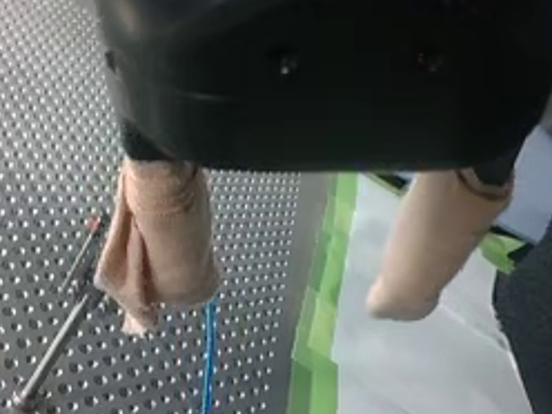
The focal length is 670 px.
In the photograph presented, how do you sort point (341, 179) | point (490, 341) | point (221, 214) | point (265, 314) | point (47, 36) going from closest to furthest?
point (265, 314)
point (221, 214)
point (47, 36)
point (490, 341)
point (341, 179)

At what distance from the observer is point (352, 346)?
0.684m

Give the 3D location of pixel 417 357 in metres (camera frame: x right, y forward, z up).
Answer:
(0.156, 0.744, -0.166)

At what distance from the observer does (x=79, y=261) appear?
1.827 ft

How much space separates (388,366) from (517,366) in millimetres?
289

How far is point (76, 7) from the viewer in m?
0.891

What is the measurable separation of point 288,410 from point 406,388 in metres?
0.172

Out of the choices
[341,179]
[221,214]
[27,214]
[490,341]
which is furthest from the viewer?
[341,179]

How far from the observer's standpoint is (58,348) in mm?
409

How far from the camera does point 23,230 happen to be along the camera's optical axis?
21.70 inches

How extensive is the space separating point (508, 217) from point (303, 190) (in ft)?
1.326

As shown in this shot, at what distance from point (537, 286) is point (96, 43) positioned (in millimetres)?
672

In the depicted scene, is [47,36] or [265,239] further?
[47,36]

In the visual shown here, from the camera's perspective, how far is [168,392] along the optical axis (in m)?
0.508

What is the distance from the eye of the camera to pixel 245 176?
2.651 ft

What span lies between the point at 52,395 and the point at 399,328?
0.428 metres

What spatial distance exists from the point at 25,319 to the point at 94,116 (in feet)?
0.988

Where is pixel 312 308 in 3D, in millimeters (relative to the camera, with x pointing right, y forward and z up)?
(38, 688, -104)

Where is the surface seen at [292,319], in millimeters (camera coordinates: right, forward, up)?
(16, 659, -110)

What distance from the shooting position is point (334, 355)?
0.655 m

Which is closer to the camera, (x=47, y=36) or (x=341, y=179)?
(x=47, y=36)

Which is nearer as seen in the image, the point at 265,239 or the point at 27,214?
the point at 27,214

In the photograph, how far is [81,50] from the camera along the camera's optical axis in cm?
81.7
